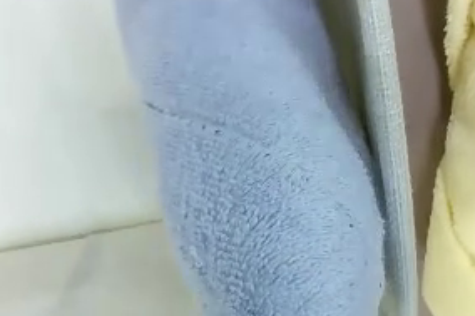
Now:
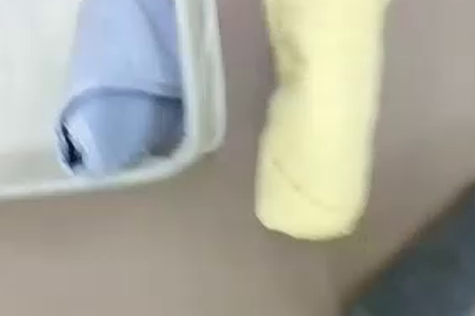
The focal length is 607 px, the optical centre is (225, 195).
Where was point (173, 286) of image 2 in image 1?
out of view
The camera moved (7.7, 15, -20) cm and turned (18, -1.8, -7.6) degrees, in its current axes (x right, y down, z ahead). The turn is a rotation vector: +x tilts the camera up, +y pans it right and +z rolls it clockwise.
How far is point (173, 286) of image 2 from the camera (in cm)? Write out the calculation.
In image 1: out of view, so can't triangulate
Estimated depth ~ 53.3 cm
